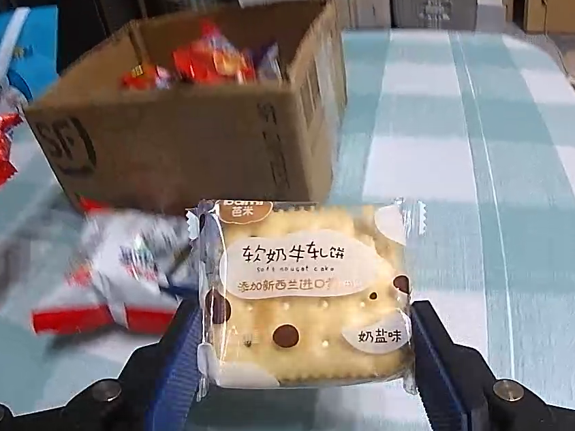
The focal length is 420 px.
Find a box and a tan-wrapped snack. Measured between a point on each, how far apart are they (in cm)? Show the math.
Box: pixel (174, 149), depth ≈ 23.1 cm
Tan-wrapped snack: pixel (303, 290), depth ≈ 11.7 cm
Offset in the image plane ≈ 9.4 cm
Depth offset = 23.1 − 11.7 = 11.4 cm
Total distance = √(offset in the image plane² + depth offset²) = √(9.4² + 11.4²) = 14.8 cm
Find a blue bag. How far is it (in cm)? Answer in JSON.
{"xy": [4, 54], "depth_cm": 52.4}
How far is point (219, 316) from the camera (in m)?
0.114
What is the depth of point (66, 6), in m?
1.856
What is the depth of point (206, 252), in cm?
12.3
